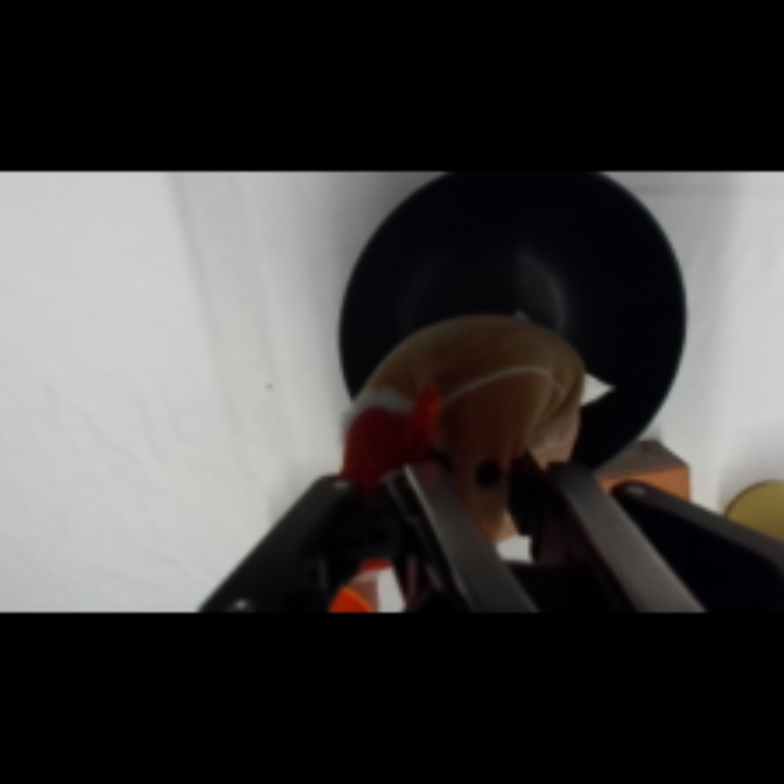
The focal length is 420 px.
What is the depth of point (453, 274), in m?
0.26
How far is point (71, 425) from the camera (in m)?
0.31
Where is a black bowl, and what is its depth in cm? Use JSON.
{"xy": [579, 253], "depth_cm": 24.9}
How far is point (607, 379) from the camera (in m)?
0.25
